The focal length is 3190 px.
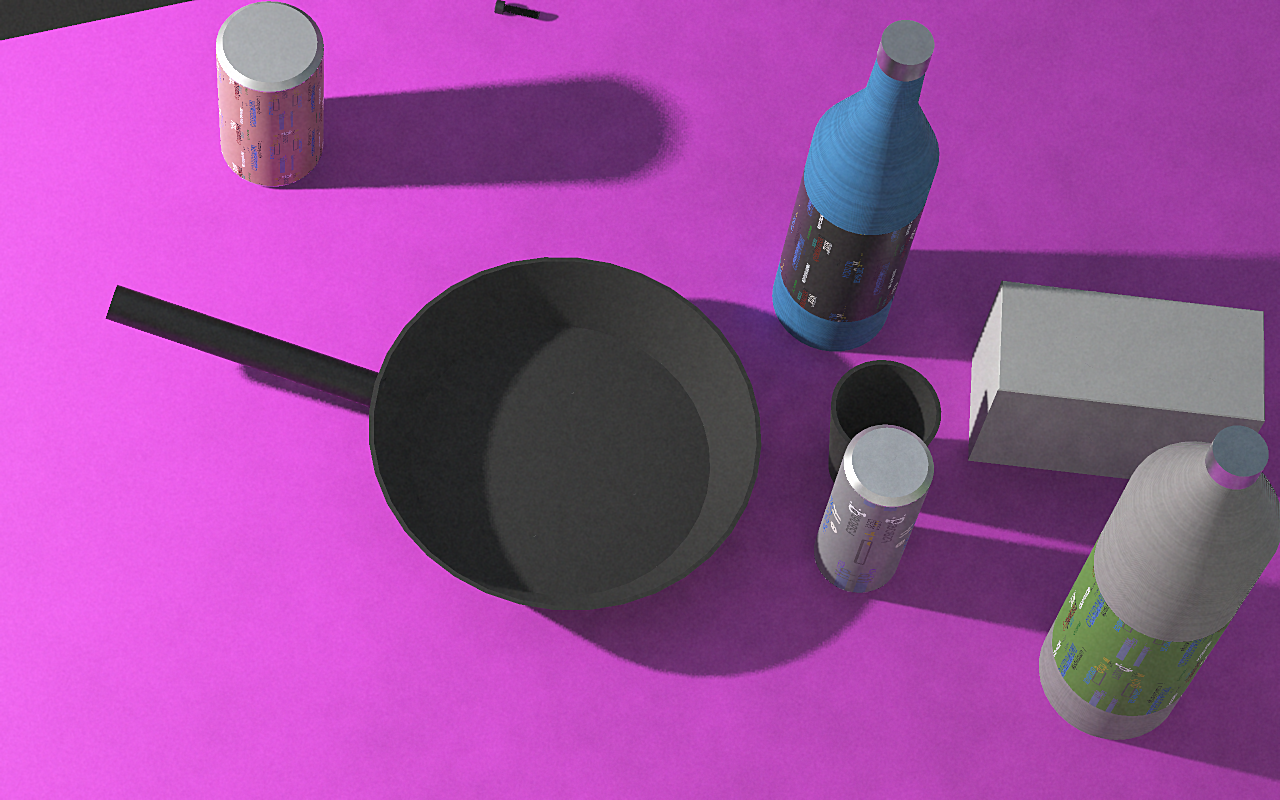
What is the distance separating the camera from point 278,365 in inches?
76.29

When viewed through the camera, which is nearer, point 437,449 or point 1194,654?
point 1194,654

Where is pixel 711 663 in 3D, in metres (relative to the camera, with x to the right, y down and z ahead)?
(0.043, 0.159, 1.931)

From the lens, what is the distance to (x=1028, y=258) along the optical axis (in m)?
2.080

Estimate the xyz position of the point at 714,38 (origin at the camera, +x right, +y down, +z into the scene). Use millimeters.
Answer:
(50, -242, 2135)

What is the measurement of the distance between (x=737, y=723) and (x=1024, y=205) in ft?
1.372

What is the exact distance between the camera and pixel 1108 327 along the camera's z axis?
1.947 metres

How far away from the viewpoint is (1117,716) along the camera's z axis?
1.899 metres

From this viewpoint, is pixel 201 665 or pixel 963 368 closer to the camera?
pixel 201 665

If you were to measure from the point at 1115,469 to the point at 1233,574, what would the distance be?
28.4cm

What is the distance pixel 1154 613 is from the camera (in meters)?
1.770

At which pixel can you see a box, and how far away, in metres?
(1108, 378), 1.931 metres

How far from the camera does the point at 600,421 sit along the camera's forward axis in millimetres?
1994

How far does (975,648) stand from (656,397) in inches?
9.99

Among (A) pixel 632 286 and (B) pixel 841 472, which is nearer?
(B) pixel 841 472

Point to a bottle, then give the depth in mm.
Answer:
(1161, 584), 1739 mm

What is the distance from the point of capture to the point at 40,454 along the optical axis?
76.91 inches

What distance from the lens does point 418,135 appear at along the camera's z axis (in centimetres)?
208.0

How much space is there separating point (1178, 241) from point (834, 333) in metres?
0.253
